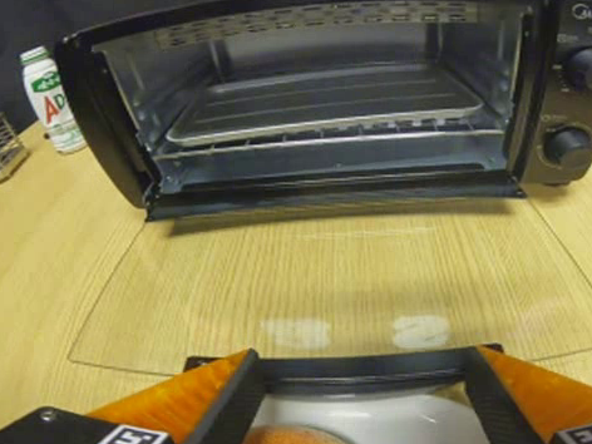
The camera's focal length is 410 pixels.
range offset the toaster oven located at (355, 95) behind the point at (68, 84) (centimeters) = 9.4
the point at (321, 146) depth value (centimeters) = 27.9
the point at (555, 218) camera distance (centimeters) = 26.1
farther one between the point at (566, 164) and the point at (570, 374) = point at (566, 164)
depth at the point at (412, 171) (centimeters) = 27.6
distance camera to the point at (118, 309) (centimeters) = 25.4
